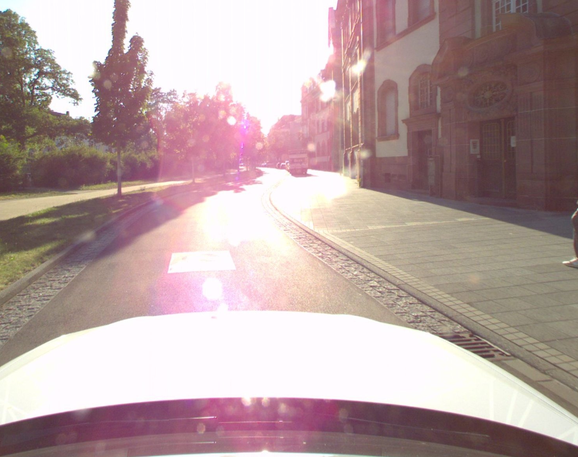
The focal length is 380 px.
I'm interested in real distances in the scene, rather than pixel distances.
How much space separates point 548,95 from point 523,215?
3.03m

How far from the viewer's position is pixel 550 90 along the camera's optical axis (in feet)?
32.4

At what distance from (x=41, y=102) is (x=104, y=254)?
56.6 meters

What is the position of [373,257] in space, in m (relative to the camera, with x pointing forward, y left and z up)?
(6.46, -1.29, -0.41)

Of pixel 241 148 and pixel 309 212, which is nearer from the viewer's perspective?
pixel 309 212

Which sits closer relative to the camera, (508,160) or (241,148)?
(508,160)

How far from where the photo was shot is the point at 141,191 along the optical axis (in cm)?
1918

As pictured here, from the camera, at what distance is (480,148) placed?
12.7 meters

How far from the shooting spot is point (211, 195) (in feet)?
55.3

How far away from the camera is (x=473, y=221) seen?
9.09 m

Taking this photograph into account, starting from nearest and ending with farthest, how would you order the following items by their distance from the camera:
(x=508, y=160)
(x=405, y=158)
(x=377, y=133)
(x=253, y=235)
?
1. (x=253, y=235)
2. (x=508, y=160)
3. (x=405, y=158)
4. (x=377, y=133)

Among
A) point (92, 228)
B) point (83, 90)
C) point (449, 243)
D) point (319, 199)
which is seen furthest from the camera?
point (83, 90)

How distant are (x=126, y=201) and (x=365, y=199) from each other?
9.13 m

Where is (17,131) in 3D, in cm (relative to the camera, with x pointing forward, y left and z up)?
(4714, 3774, 1299)

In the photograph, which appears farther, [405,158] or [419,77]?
[405,158]

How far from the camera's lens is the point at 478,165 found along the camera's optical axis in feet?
41.1

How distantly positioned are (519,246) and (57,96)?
62441 mm

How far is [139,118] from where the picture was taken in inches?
617

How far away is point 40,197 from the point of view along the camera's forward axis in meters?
15.5

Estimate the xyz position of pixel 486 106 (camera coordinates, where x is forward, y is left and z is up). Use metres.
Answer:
(11.46, -5.65, 3.53)

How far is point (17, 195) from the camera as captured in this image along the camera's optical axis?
15901 millimetres

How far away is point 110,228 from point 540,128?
1093 centimetres

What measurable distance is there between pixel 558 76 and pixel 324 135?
5925 cm
